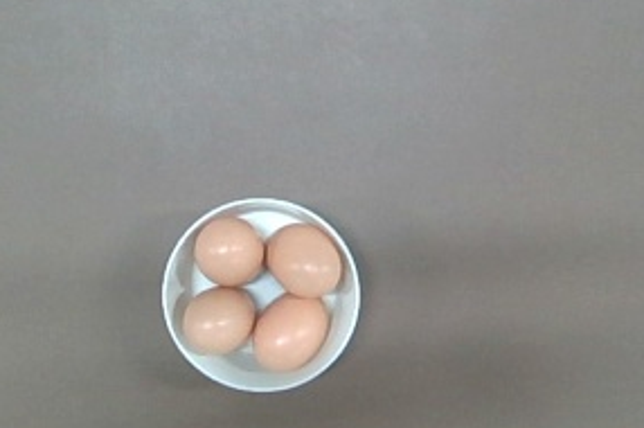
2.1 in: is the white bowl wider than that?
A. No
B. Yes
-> B.
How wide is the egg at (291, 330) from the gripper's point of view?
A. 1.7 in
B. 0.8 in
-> A.
